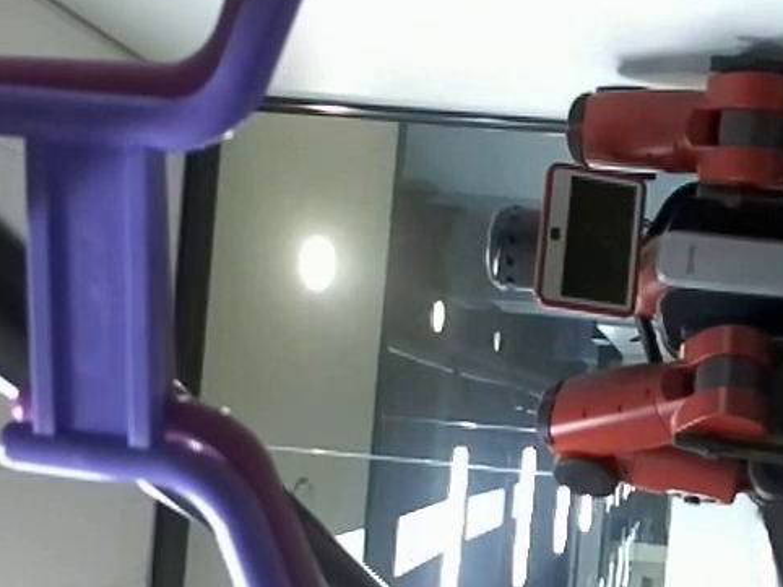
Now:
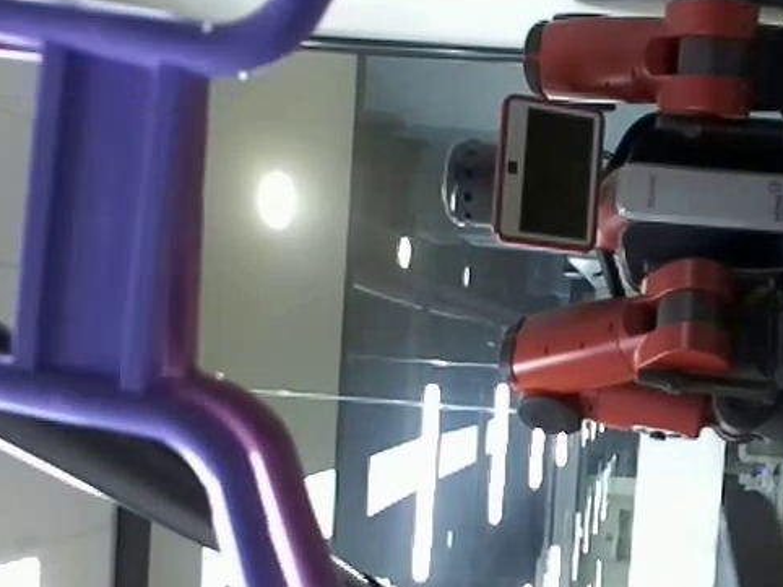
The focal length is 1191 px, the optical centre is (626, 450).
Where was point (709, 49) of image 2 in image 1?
[749, 122]
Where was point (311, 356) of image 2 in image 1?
[346, 417]
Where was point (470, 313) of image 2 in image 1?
[499, 377]
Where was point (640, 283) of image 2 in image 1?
[678, 349]
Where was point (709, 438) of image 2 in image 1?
[743, 503]
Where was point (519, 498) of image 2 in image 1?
[543, 562]
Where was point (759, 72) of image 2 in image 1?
out of view
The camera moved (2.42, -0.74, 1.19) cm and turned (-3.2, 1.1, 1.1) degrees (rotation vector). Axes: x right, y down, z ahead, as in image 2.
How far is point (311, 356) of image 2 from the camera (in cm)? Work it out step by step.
In image 1: (346, 417)
Lens distortion: small
Corrected for the turn = (346, 417) rotated by (3.2, -1.1, -1.1) degrees = (320, 356)
Shift in x = 320 - 311 = 9 px, too small to triangulate
Depth by eye ≈ 395.5 cm
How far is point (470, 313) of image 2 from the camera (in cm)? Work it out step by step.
In image 1: (499, 377)
Lens distortion: small
Corrected for the turn = (499, 377) rotated by (3.2, -1.1, -1.1) degrees = (473, 312)
Shift in x = 473 - 470 = 3 px, too small to triangulate
Depth by eye ≈ 432.0 cm
